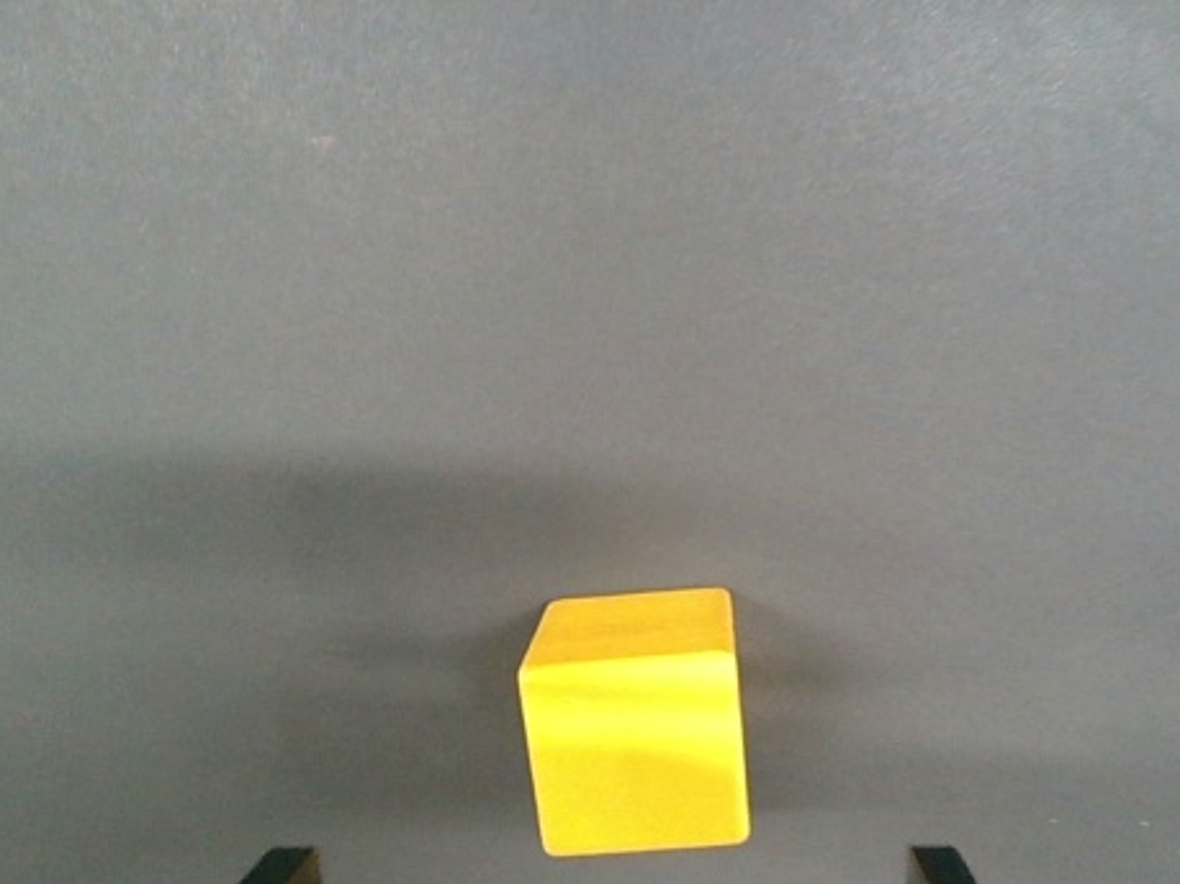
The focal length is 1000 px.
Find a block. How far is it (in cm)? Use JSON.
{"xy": [641, 723], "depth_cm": 22.7}
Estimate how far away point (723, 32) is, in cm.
23.7
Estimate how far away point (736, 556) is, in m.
0.27
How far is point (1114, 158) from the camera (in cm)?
24.3
